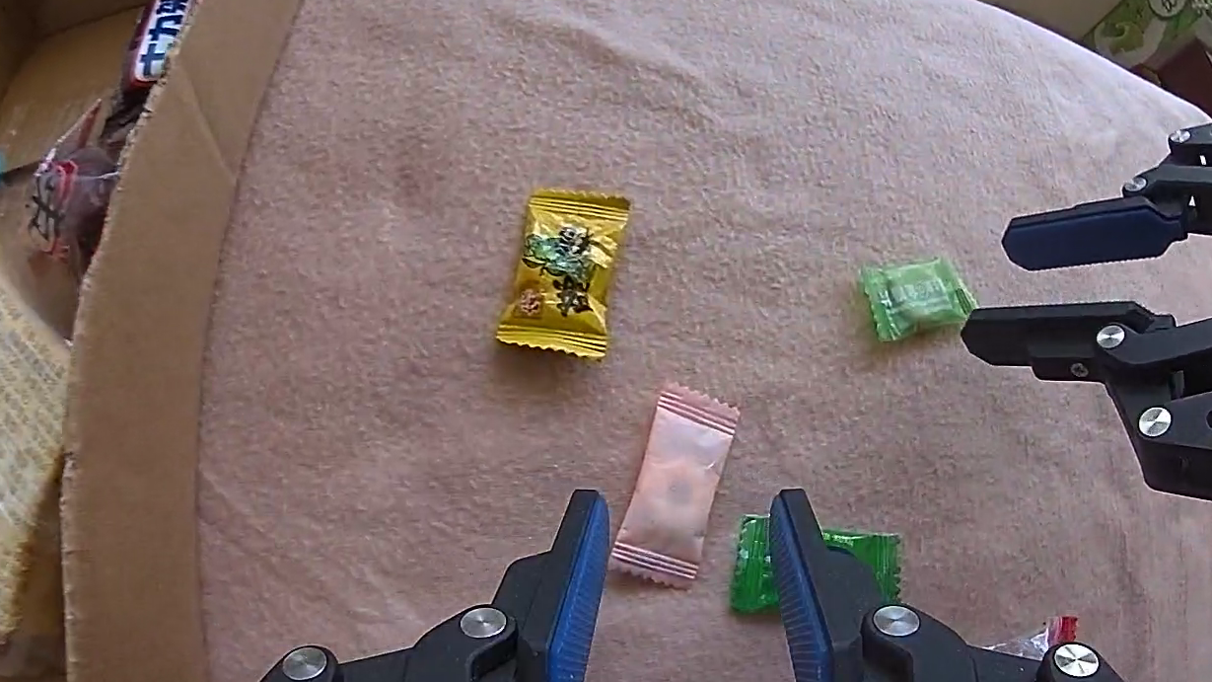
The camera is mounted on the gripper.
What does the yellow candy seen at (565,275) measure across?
2.5 centimetres

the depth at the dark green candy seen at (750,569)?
14.7 centimetres

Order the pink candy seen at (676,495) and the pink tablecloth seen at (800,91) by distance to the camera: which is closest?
the pink candy

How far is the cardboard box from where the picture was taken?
10.3 centimetres

